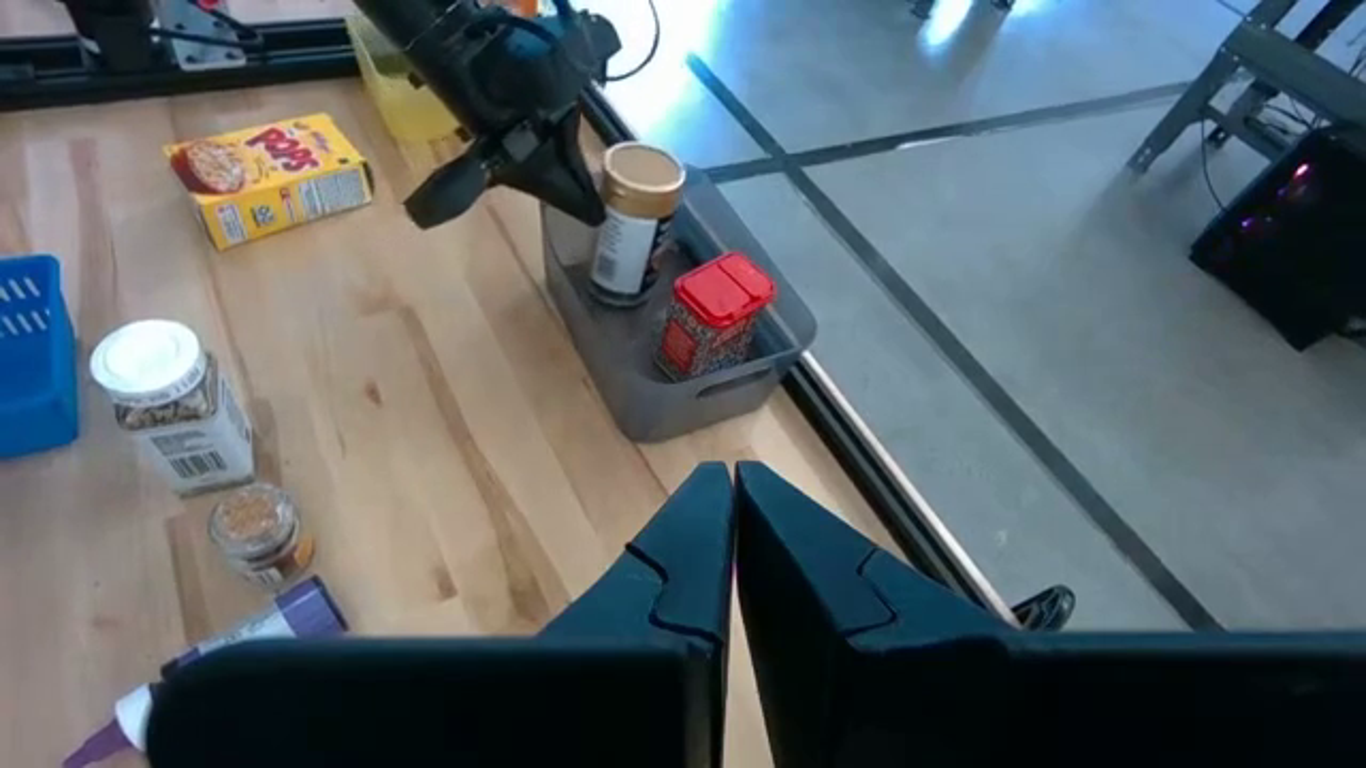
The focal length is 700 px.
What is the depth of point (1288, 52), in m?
2.072
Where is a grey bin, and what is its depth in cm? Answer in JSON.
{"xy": [662, 406], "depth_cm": 44.5}
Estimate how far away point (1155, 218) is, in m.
2.482
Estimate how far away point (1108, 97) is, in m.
3.002
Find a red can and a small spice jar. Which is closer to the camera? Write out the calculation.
Red can: at (722, 291), depth ~ 46.6 cm
Small spice jar: at (259, 534), depth ~ 34.4 cm
Comparison: 34.4 < 46.6
Closer: small spice jar
